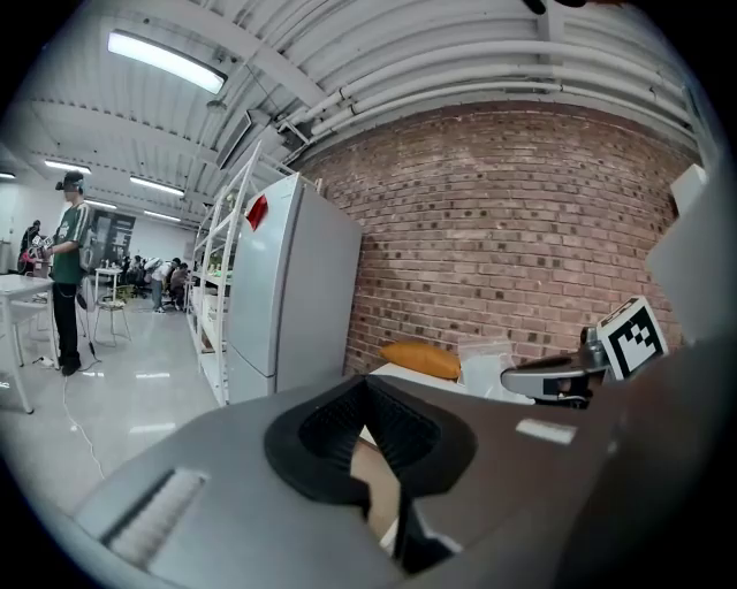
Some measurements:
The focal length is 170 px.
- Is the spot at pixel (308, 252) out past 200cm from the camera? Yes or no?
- No.
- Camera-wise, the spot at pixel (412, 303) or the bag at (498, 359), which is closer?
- The bag at (498, 359).
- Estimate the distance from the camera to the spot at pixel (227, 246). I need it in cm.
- 83.7cm.
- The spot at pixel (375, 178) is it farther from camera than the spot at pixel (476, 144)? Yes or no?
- Yes.
